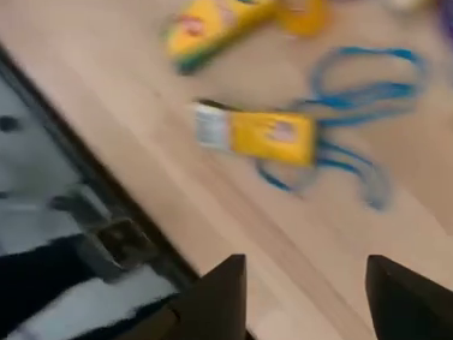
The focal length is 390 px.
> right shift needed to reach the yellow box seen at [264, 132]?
Nope.
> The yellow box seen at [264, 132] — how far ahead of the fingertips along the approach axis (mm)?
Around 179 millimeters to go.
